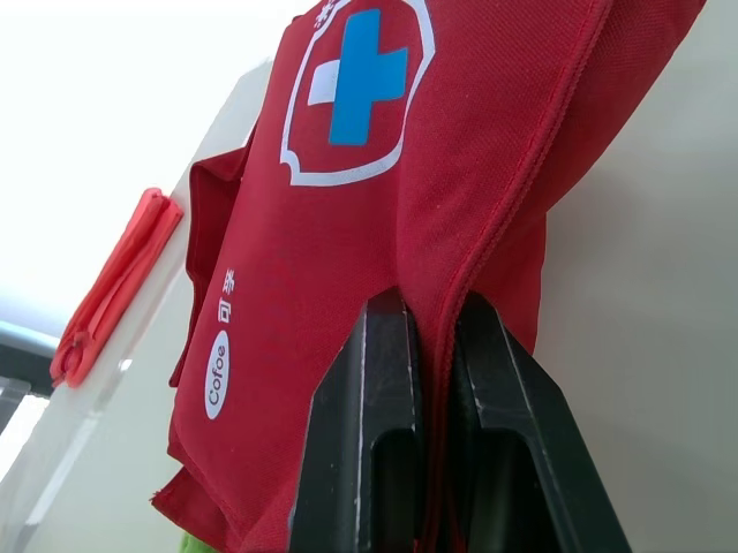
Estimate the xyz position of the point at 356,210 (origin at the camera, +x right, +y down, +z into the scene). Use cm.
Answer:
(-0.3, -1.7, 12.0)

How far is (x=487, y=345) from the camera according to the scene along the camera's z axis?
6.6cm

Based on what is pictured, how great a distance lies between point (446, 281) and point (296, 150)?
94 millimetres

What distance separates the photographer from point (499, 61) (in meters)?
0.08

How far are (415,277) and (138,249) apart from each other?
0.62 metres

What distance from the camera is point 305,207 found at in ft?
0.44

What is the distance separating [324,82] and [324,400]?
0.12 metres

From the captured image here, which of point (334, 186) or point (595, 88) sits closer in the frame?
point (595, 88)

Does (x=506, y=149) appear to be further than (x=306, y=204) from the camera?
No

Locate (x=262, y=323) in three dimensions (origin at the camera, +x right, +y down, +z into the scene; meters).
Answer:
(-0.033, 0.014, 0.137)

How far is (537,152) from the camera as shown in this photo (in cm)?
7.2

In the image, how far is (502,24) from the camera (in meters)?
0.08

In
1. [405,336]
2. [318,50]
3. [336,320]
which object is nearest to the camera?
[405,336]

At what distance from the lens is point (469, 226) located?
0.07m

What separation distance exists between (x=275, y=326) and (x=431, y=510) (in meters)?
0.08

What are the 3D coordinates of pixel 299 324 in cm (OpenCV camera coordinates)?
(-1.9, 1.3, 12.3)

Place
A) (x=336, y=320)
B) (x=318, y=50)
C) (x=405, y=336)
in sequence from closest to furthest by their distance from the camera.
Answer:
(x=405, y=336) → (x=336, y=320) → (x=318, y=50)

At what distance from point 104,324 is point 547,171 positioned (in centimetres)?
62.1

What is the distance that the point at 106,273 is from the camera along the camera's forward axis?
60.4 centimetres

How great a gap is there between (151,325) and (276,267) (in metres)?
0.39

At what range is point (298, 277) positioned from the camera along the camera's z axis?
0.421ft

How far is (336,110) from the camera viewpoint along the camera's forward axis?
13.9 cm

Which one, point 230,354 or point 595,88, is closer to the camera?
point 595,88
